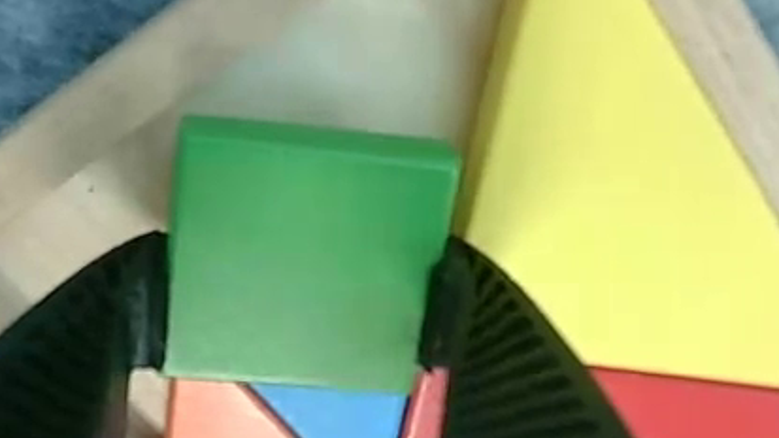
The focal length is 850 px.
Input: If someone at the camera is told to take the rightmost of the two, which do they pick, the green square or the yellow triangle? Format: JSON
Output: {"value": "the yellow triangle"}
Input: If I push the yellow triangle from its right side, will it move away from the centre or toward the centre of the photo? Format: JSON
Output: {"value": "toward the centre"}
